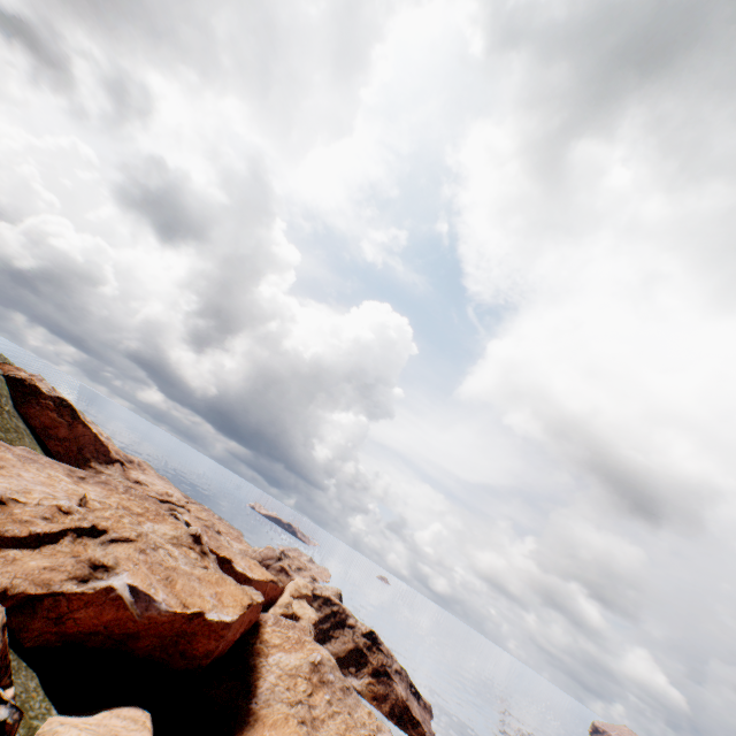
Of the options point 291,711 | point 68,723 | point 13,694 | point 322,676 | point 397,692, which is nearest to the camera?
point 13,694

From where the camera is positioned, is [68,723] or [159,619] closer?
[68,723]

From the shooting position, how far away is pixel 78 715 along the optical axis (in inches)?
1015

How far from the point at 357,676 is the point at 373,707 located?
5985 millimetres

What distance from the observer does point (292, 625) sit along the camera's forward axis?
61.8 meters

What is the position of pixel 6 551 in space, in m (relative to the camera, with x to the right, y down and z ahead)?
(-31.45, 15.95, 32.00)

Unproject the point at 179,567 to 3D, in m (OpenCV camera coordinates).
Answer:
(-23.49, 24.92, 45.97)

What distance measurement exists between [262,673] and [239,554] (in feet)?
106

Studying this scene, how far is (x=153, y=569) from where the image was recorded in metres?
41.7

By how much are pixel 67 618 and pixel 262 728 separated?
985 inches

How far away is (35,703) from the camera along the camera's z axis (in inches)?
965

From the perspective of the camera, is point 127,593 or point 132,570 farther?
point 132,570

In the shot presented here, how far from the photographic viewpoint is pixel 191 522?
224 feet

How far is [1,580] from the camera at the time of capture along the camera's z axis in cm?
2858

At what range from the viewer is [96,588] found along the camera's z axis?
3050cm

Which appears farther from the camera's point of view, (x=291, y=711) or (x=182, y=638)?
(x=291, y=711)

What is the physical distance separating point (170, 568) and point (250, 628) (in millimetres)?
23311

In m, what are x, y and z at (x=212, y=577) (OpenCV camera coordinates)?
(-20.07, 27.04, 47.41)

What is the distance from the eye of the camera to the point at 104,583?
31.2 meters

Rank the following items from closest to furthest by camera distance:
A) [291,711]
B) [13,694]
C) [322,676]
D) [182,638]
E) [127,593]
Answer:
[13,694] → [127,593] → [182,638] → [291,711] → [322,676]

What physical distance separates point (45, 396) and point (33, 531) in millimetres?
39575

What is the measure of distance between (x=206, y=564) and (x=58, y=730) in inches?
1403

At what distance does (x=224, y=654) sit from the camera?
5047cm
